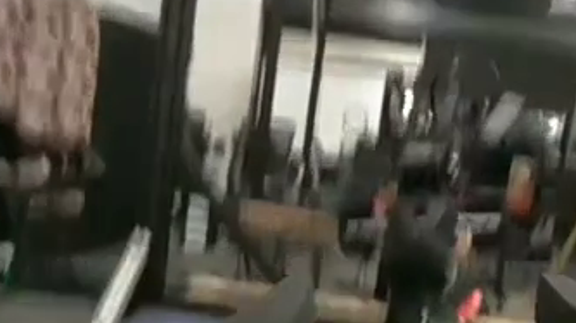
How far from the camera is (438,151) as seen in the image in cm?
61.7

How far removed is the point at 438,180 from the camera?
616mm

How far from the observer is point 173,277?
0.90 metres

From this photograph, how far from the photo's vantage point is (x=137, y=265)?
0.78m

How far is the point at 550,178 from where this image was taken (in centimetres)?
397.6

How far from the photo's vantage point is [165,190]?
0.80m

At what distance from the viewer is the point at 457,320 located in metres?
0.76

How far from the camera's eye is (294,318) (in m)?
0.09

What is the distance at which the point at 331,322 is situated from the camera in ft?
2.56
